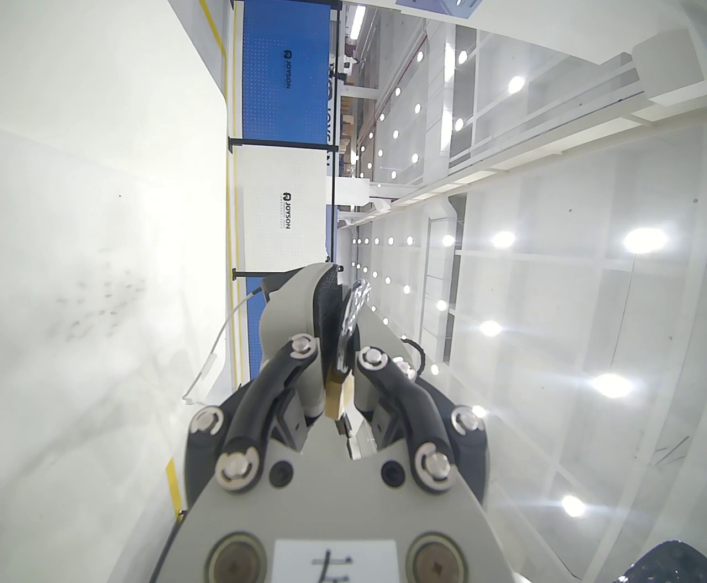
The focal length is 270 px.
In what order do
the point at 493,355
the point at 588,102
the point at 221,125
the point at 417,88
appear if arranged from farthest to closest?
1. the point at 417,88
2. the point at 493,355
3. the point at 588,102
4. the point at 221,125

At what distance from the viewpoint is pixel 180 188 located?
0.353 meters

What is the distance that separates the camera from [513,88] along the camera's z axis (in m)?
5.443

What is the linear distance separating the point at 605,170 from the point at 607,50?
8.088 feet

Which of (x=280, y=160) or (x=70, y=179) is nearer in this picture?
(x=70, y=179)

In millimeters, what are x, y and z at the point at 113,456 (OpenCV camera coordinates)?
(-223, 160, 238)

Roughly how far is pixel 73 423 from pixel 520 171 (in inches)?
303.93

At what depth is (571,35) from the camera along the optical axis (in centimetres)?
236.5

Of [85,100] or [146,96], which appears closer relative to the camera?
[85,100]

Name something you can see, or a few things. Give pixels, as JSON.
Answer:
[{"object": "shackle", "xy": [352, 319]}]

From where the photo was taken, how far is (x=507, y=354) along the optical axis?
6600 mm

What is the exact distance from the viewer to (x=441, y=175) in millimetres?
8036

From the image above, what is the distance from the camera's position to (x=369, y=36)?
10.509m

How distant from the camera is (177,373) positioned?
0.377 m

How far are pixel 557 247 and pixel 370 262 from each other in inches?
315.45

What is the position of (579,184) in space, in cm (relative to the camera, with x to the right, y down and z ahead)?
(440.0, -200.3, 465.5)

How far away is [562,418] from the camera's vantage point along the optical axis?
5318mm

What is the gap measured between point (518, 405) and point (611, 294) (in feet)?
11.242
